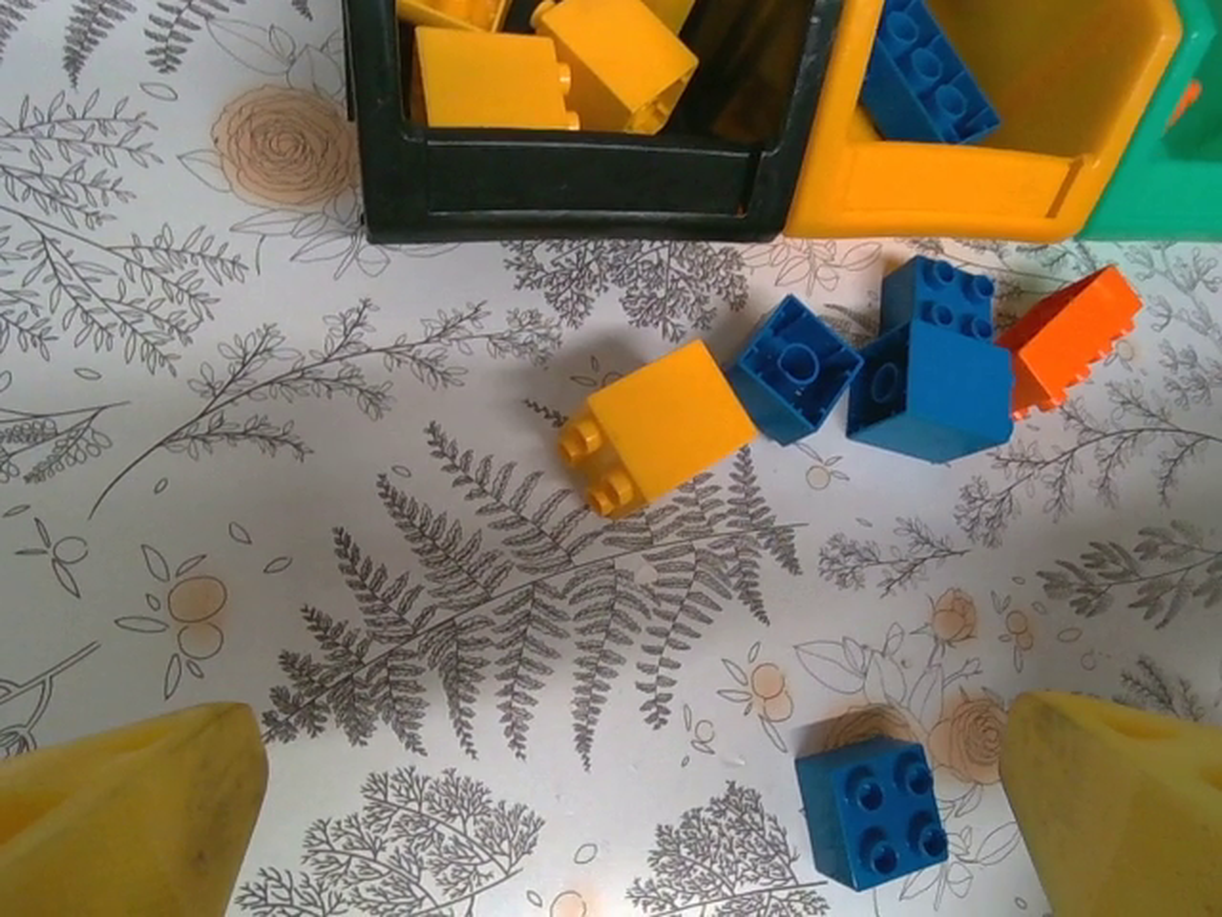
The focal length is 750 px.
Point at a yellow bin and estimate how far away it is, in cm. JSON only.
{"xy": [955, 191], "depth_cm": 23.5}
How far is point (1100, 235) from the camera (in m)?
0.265
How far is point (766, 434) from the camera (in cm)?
23.5
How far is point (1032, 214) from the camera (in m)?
0.251
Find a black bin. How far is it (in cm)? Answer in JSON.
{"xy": [573, 191], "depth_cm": 19.4}
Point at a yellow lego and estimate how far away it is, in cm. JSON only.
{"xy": [650, 430], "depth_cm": 19.3}
